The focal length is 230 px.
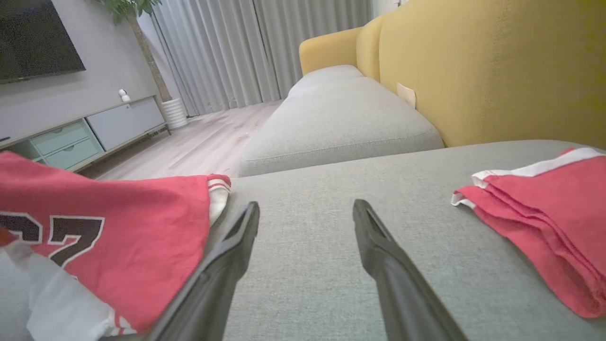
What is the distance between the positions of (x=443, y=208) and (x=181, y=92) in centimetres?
434.0

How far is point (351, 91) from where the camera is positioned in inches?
39.86

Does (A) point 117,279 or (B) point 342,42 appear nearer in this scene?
(A) point 117,279

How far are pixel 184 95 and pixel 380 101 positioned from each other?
12.652 feet

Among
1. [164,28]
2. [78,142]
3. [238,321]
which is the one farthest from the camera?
[164,28]

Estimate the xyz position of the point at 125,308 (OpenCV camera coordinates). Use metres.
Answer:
(-0.142, 0.095, 0.181)

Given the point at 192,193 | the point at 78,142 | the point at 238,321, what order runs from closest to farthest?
the point at 238,321, the point at 192,193, the point at 78,142

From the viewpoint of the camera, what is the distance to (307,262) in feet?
0.714

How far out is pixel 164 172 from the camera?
1.745 meters

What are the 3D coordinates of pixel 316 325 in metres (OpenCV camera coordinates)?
(0.009, 0.099, 0.169)

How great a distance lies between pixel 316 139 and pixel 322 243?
0.430 m

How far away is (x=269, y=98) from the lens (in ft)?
12.080

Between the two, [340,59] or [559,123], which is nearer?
[559,123]

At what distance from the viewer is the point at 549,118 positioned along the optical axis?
1.435 ft

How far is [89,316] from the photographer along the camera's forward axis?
0.183 metres

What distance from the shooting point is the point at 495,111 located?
455 millimetres

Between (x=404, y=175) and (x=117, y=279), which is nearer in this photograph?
(x=117, y=279)

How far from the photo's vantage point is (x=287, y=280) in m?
0.205

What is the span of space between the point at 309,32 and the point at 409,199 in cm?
364.7

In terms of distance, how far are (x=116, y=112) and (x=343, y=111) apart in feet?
8.282

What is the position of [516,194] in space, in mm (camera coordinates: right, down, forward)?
(181, 4, 193)

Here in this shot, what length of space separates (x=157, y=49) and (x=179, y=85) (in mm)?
543

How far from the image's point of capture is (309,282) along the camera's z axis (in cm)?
19.9
